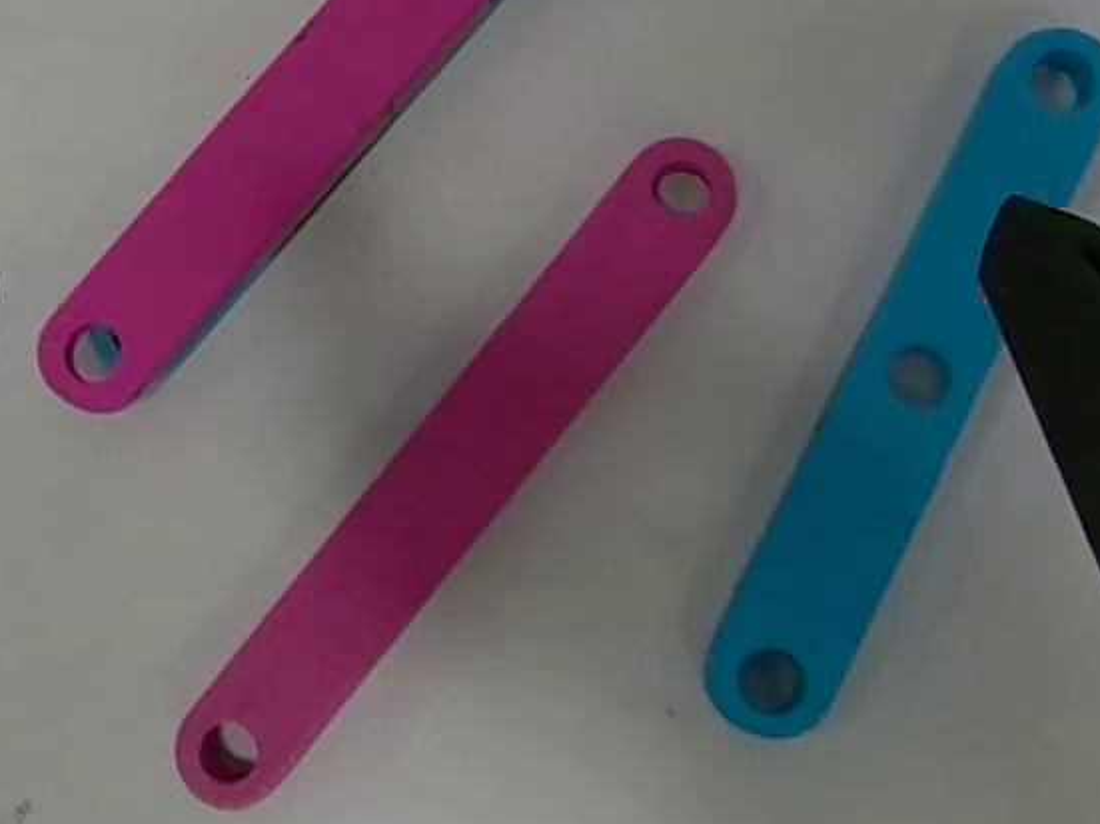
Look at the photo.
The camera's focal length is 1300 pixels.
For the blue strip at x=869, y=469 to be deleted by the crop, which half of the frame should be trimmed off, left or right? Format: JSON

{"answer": "right"}

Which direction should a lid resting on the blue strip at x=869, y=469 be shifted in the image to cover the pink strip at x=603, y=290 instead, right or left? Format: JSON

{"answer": "left"}

